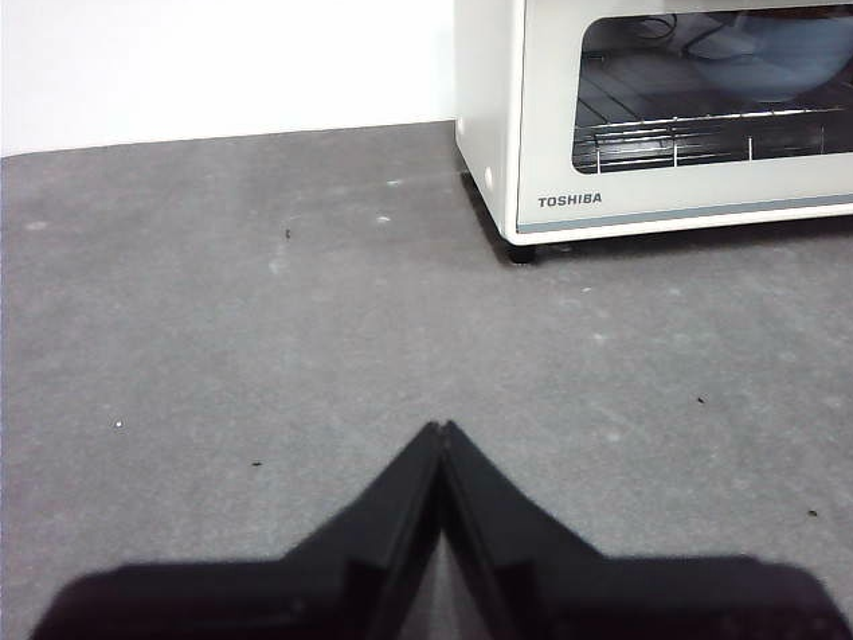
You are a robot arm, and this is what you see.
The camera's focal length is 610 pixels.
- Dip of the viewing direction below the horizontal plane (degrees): 35°
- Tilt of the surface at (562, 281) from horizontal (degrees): 0°
